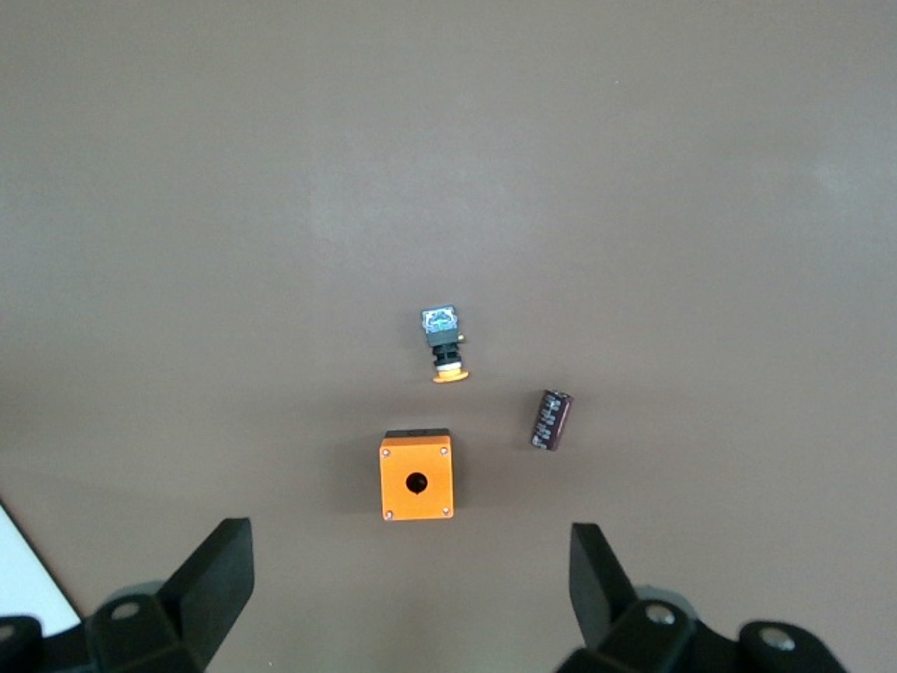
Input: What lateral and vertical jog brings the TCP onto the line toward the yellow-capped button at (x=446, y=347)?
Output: Shift 0.3 inches right and 0.1 inches up.
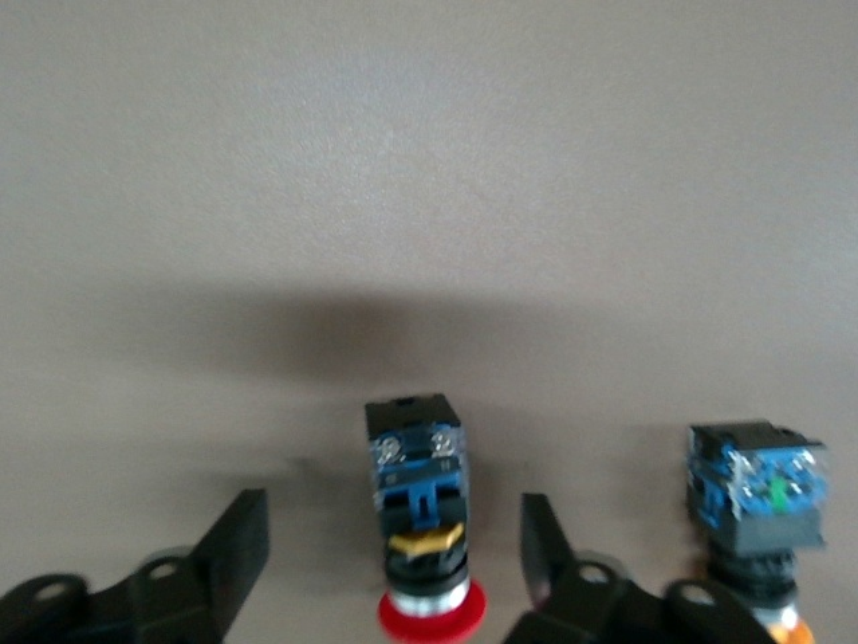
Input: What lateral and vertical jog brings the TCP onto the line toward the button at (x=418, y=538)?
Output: Shift 0.3 inches right and 0.3 inches down.
